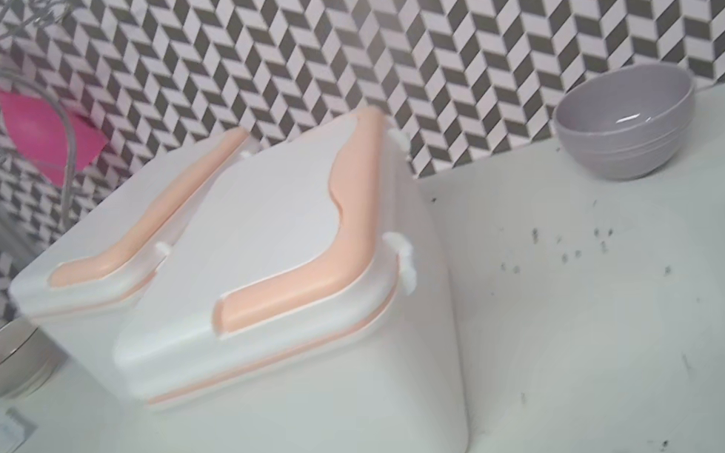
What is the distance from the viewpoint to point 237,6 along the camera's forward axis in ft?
1.842

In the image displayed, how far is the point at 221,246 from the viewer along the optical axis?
27.7cm

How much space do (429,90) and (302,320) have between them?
415 mm

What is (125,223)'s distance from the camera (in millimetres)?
390

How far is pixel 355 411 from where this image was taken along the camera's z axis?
25.2 centimetres

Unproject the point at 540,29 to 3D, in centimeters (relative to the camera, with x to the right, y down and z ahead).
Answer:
(19.2, -19.5, 51.4)

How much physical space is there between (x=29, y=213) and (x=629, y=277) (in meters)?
0.857

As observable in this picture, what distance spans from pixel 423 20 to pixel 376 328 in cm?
40.2

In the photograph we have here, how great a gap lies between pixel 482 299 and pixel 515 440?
0.383 ft

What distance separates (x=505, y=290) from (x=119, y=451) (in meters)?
0.342

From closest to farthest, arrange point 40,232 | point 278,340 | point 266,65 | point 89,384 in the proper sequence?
1. point 278,340
2. point 89,384
3. point 266,65
4. point 40,232

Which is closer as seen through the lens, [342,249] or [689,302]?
[342,249]

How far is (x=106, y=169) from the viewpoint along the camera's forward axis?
726mm

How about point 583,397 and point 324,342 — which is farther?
point 583,397

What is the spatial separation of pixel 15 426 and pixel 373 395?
471 millimetres

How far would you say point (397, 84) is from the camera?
22.67 inches

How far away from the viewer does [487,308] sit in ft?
1.233

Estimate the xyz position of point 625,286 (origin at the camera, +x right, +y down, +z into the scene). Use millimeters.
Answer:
(183, 39, 336)

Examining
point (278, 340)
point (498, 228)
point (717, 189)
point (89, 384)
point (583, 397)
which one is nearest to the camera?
point (278, 340)

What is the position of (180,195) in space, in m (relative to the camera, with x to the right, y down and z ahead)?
(-0.146, -0.024, 0.410)

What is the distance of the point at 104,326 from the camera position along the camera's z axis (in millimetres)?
398

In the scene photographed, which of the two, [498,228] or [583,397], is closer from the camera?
[583,397]

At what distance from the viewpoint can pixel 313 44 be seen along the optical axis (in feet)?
1.868
